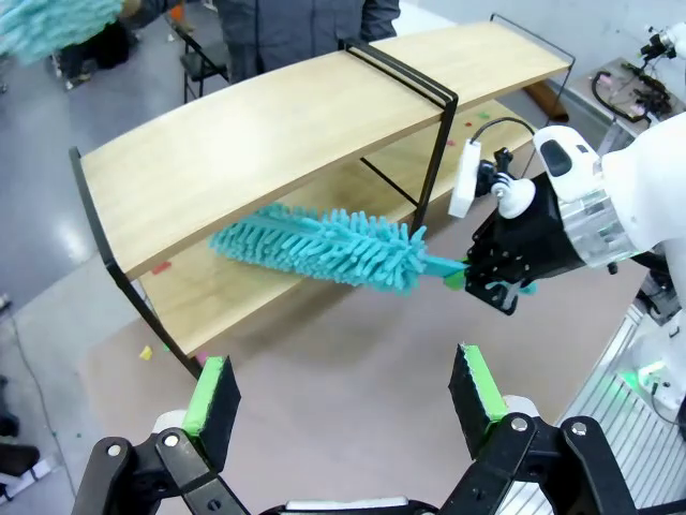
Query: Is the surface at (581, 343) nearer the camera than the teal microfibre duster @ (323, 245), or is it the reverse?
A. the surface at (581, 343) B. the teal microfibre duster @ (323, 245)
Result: B
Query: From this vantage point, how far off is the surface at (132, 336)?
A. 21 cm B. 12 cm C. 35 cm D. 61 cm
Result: D
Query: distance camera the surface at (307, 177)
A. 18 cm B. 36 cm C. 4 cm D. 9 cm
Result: B
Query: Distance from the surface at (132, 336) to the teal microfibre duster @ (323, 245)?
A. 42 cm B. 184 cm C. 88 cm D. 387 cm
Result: A
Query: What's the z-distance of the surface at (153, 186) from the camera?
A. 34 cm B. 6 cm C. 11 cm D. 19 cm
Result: A
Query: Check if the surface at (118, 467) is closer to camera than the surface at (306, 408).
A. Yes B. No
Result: A
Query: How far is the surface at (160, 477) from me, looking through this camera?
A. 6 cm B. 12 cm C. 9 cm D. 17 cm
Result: C
